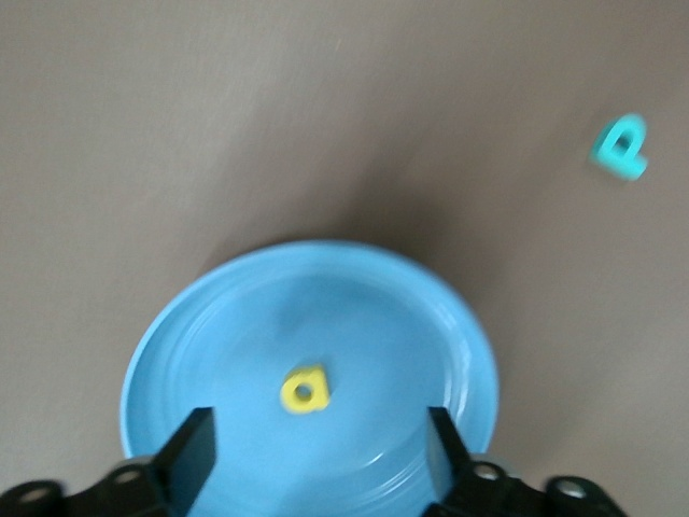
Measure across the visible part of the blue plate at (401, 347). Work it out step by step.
True span ≈ 18.6 cm
Opposite edges: (125, 379), (496, 379)
Span in the image = 496 - 125 = 371 px
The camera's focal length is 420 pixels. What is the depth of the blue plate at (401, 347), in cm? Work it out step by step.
Distance from the camera = focal length × true span / span in the image = 420 × 18.6 / 371 = 21.1 cm
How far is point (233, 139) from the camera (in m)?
0.204
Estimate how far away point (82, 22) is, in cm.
18.5
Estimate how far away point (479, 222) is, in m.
0.230
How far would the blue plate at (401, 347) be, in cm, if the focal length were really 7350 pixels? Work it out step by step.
Distance from the camera = focal length × true span / span in the image = 7350 × 18.6 / 371 = 368.5 cm
